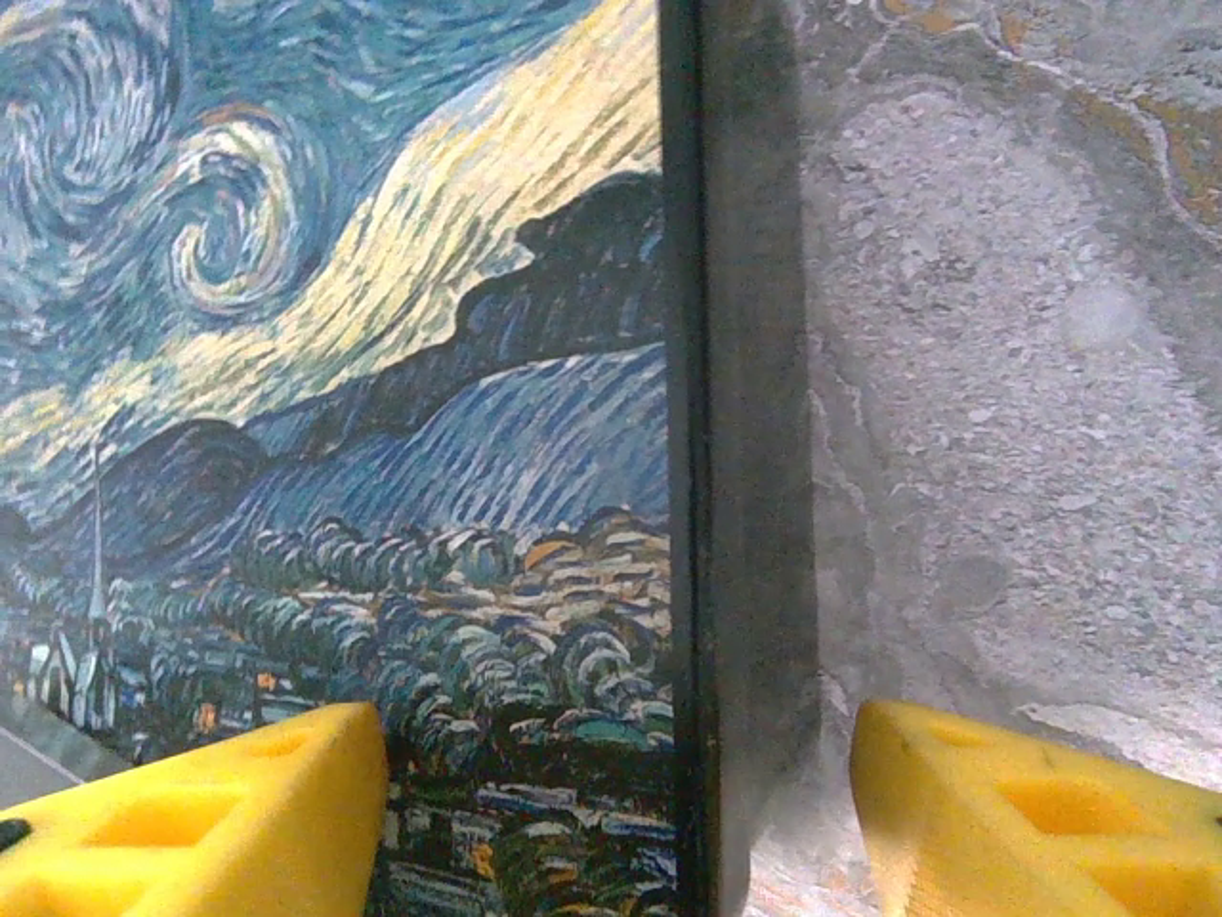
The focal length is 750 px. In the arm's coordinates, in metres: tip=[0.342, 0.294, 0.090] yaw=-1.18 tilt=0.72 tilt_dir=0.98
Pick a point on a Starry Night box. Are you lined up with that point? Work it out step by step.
Starry Night box: pixel (342, 383)
Going straight down, the gripper lands at: (622, 741)
Gap right in the image ≈ -0.034 m
Gap up in the image ≈ 0.048 m
Image right, in the arm's axes = (cos(yaw), sin(yaw)) = (cos(-1.18), sin(-1.18)) = (0.381, -0.925)
Image up, in the arm's axes = (-sin(yaw), cos(yaw)) = (0.925, 0.381)
Move = gap right × image right + gap up × image up = -0.034 × (0.381, -0.925) + 0.048 × (0.925, 0.381) = (0.031, 0.050) m
Goal = tip + move = (0.342, 0.294) + (0.031, 0.050) = (0.373, 0.344) m
Length of the move = √(0.031² + 0.050²) = 0.059 m
Lined up (within 0.02 m)? 0.059 ≥ 0.02, so no
